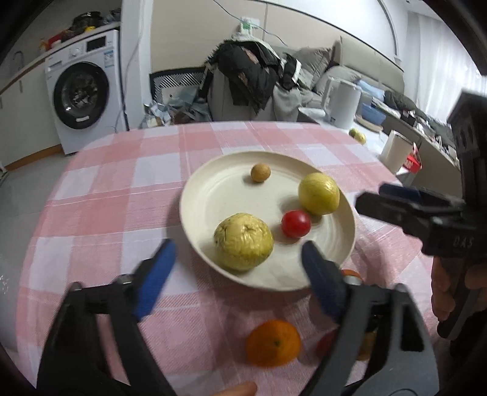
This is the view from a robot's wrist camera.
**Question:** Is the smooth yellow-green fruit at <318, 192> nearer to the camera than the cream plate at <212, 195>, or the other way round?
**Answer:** The smooth yellow-green fruit

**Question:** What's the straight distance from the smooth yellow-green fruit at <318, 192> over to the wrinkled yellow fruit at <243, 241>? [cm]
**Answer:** 10.3 cm

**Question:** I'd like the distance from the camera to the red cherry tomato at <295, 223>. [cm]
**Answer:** 17.3 cm

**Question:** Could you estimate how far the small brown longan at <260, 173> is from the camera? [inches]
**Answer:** 9.3 in

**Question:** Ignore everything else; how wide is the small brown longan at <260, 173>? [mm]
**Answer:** 27 mm

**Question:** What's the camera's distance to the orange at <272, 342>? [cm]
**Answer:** 9.0 cm

